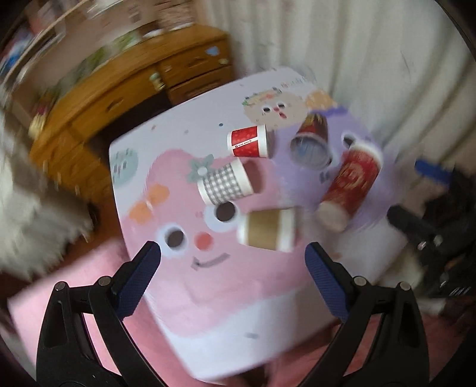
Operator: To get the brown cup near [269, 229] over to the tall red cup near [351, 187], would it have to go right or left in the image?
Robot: right
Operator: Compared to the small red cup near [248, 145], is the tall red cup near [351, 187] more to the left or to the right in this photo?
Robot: right
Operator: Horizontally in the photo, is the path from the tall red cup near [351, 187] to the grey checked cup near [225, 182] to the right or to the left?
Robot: left
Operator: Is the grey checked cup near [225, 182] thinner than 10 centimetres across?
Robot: yes
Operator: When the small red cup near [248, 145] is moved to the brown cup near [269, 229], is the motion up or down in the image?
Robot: down
